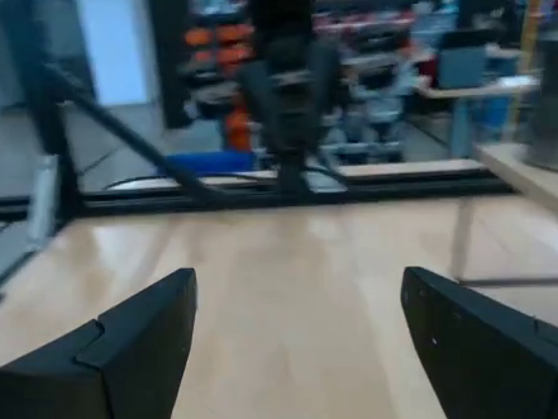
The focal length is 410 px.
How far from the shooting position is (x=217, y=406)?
0.310 metres

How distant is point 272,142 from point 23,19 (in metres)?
0.434

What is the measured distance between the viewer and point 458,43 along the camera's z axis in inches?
83.66

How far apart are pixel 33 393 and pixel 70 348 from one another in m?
0.021

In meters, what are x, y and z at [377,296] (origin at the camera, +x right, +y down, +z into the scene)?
(0.101, 0.090, 0.428)

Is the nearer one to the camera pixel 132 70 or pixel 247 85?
pixel 247 85

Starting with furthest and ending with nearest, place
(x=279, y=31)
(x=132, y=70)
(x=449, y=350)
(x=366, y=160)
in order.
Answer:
(x=132, y=70)
(x=366, y=160)
(x=279, y=31)
(x=449, y=350)

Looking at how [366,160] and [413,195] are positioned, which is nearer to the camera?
[413,195]

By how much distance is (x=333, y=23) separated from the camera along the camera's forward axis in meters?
2.174

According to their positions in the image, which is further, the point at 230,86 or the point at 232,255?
the point at 232,255

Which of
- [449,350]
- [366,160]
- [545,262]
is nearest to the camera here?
[449,350]

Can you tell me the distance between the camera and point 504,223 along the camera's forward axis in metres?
0.562

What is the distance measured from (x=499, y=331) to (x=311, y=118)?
273mm

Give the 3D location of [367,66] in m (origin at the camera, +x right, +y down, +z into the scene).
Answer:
(0.075, -0.121, 0.354)

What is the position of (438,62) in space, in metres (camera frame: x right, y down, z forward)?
(0.813, -0.751, 2.146)

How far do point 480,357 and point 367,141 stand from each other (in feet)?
7.756

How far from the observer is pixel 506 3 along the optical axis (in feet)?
13.432

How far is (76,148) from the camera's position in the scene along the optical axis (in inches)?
24.91

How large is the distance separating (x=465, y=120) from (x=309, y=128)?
8.080ft

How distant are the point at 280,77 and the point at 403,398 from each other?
268 mm

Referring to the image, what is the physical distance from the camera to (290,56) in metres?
0.342

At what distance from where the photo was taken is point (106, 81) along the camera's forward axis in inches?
179.79

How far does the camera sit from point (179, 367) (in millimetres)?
91
